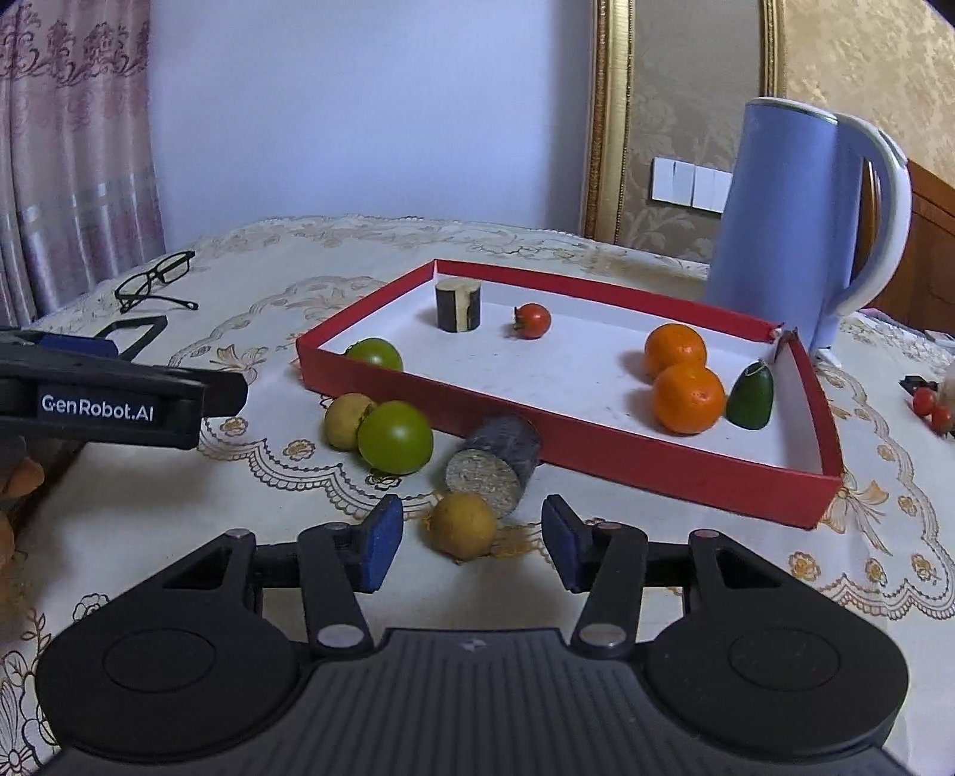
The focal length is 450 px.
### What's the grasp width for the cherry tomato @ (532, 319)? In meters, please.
0.027 m.

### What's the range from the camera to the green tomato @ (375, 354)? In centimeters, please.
25.5 cm.

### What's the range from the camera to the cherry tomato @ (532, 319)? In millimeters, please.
320 mm.

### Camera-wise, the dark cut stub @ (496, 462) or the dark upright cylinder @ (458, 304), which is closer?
The dark cut stub.

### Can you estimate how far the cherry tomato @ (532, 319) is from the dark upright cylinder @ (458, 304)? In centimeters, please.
5.6 cm.

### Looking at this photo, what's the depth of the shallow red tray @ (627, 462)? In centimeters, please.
19.8 cm.

